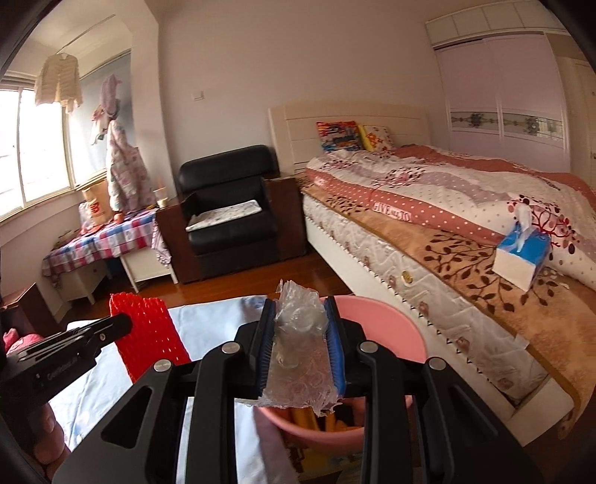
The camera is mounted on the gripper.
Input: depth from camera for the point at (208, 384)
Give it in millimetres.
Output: 59 mm
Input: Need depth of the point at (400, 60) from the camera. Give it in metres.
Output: 1.829 m
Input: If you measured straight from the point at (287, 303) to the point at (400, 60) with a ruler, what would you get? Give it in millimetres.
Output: 3022 mm
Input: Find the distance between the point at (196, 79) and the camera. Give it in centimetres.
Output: 151.5 cm
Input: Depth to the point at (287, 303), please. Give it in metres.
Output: 0.114 m
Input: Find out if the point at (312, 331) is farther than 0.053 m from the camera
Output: Yes
